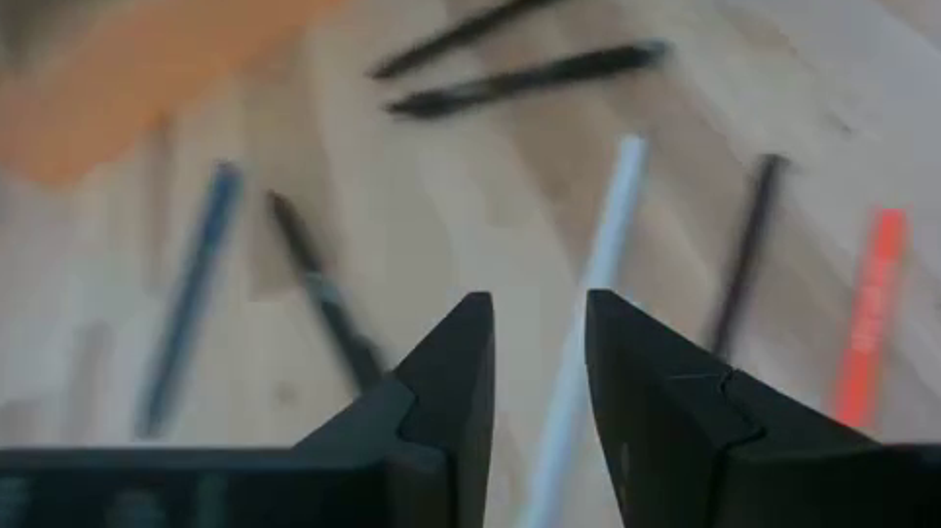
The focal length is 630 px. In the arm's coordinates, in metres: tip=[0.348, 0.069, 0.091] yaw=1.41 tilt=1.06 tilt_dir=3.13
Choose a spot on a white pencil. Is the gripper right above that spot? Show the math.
White pencil: at (558, 443)
Spot straight below the gripper: (604, 485)
Error right in the image: about -0.012 m
Error up in the image: about 0.013 m
Image right, in the arm's axes = (cos(yaw), sin(yaw)) = (cos(1.41), sin(1.41)) = (0.160, 0.987)
Image up, in the arm's axes = (-sin(yaw), cos(yaw)) = (-0.987, 0.160)
Move = error right * image right + error up * image up = -0.012 * (0.160, 0.987) + 0.013 * (-0.987, 0.160) = (-0.015, -0.010) m
Goal = tip + move = (0.348, 0.069) + (-0.015, -0.010) = (0.333, 0.059) m
Distance to move = sqrt((-0.015)^2 + (-0.010)^2) = 0.018 m
Lined up (within 0.02 m)? 0.018 < 0.02, so yes
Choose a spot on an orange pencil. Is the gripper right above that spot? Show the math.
Orange pencil: at (881, 262)
Spot straight below the gripper: (604, 485)
Error right in the image: about 0.099 m
Error up in the image: about 0.062 m
Image right, in the arm's axes = (cos(yaw), sin(yaw)) = (cos(1.41), sin(1.41)) = (0.160, 0.987)
Image up, in the arm's axes = (-sin(yaw), cos(yaw)) = (-0.987, 0.160)
Move = error right * image right + error up * image up = 0.099 * (0.160, 0.987) + 0.062 * (-0.987, 0.160) = (-0.045, 0.108) m
Goal = tip + move = (0.348, 0.069) + (-0.045, 0.108) = (0.303, 0.177) m
Distance to move = sqrt((-0.045)^2 + 0.108^2) = 0.117 m
Lined up (within 0.02 m)? 0.117 >= 0.02, so no
